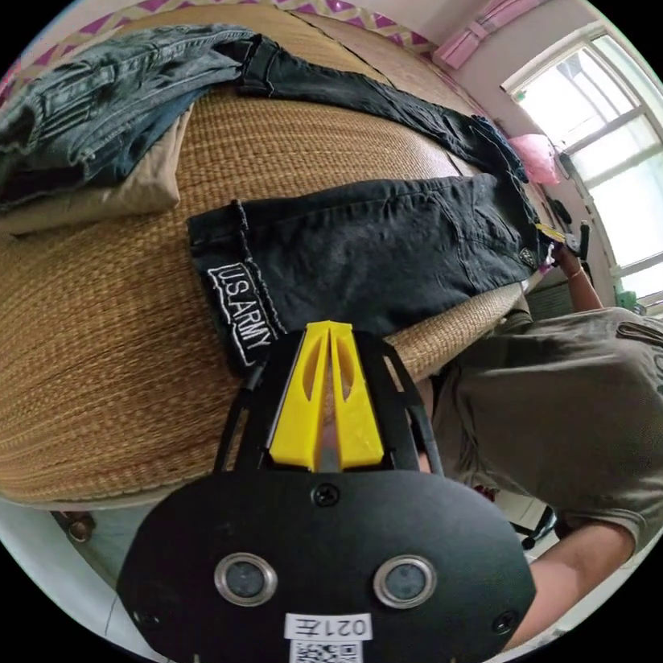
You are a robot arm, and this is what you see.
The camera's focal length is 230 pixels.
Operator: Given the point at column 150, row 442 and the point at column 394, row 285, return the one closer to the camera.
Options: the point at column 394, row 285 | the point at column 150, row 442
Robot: the point at column 150, row 442
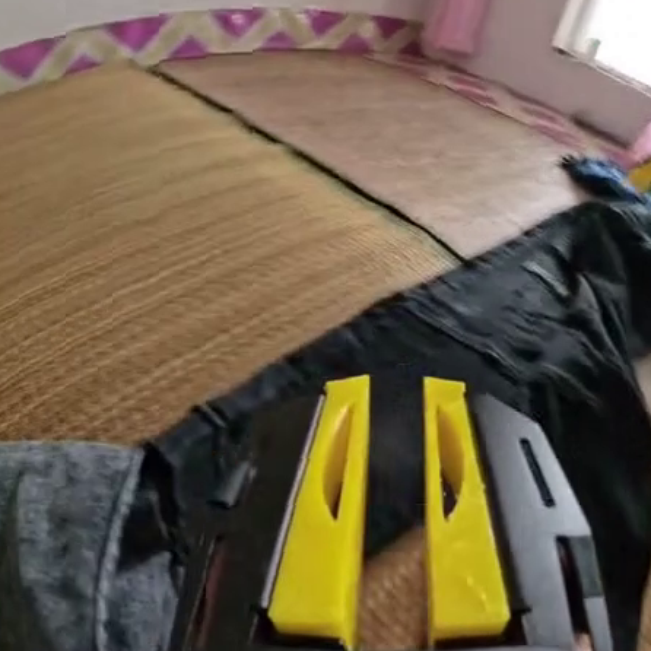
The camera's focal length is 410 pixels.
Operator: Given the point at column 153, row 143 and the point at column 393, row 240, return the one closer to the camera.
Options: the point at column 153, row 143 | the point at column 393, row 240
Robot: the point at column 393, row 240
